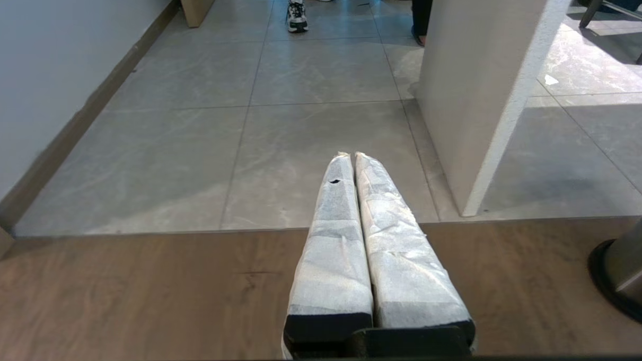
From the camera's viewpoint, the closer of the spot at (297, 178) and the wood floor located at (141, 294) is the wood floor located at (141, 294).
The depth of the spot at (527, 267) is 846 mm.
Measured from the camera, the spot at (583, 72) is 1518 mm away.
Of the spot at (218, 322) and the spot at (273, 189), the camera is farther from the spot at (273, 189).
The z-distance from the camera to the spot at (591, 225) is 932 mm.
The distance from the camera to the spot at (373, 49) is 1730 mm.
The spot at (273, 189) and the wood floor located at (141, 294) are 442 mm apart.
